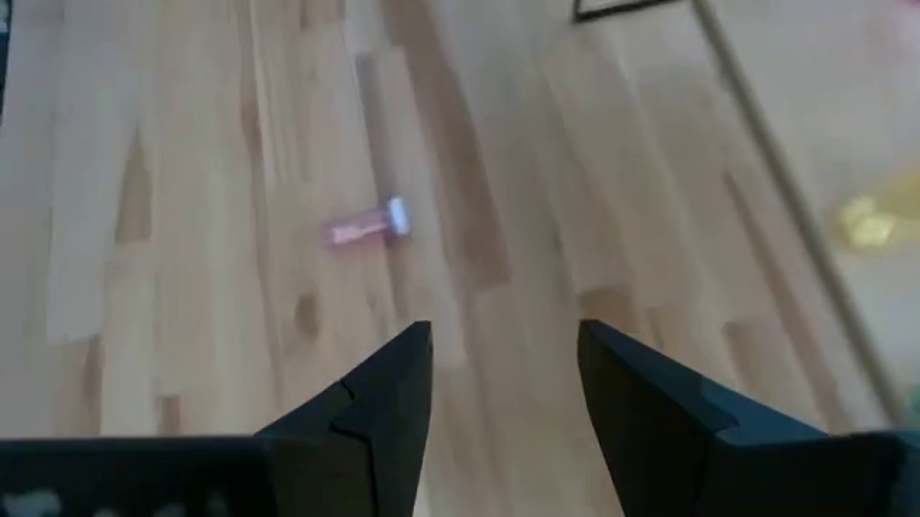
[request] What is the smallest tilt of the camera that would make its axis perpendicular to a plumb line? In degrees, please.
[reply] 73 deg
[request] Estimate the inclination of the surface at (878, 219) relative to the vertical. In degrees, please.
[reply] 90 deg
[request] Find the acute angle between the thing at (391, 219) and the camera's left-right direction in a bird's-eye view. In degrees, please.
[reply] 15 deg
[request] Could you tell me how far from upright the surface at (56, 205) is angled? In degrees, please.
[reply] 90 deg
